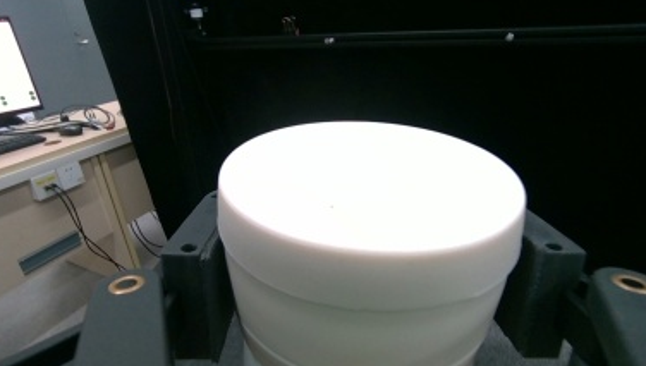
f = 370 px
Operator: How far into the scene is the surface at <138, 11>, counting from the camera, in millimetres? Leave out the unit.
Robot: 1147
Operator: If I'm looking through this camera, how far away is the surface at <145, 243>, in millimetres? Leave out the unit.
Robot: 1686
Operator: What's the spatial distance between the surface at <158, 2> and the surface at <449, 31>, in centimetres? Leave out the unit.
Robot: 87.6
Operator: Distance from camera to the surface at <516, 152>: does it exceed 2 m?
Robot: no
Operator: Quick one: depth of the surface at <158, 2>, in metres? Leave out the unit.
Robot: 1.155
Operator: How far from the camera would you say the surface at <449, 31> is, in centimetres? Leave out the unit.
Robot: 95.9
